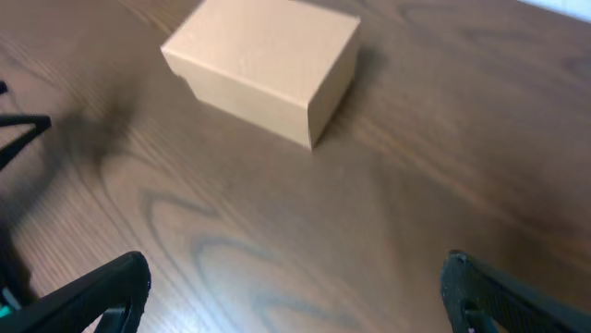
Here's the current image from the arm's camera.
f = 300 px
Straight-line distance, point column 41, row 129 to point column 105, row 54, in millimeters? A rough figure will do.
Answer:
225
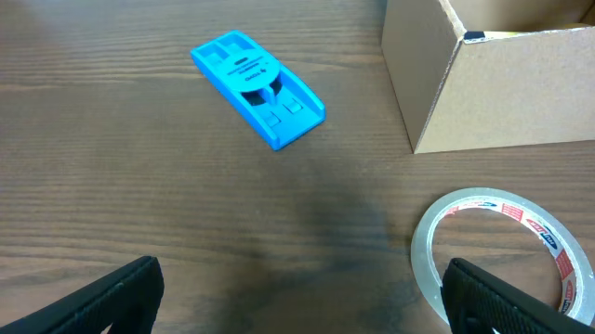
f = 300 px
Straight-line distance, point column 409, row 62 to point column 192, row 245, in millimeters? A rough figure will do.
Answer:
200
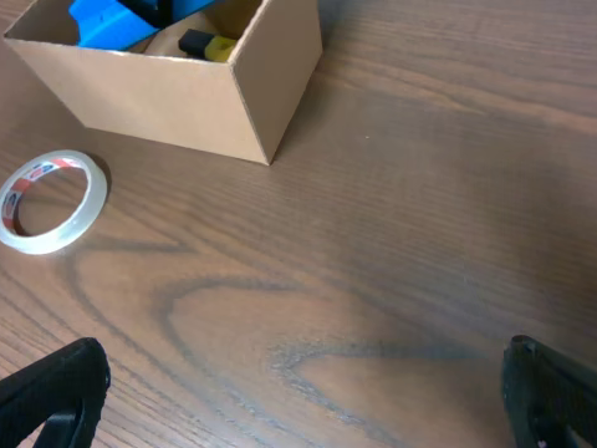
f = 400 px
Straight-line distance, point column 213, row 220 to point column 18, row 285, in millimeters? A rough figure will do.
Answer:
158
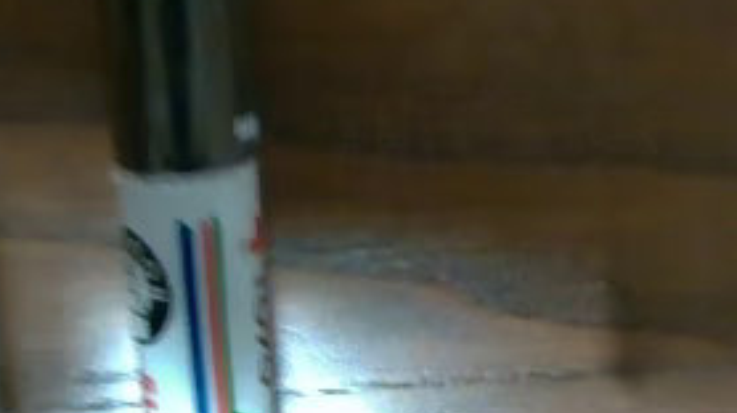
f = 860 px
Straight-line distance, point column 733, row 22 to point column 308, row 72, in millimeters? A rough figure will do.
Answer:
48
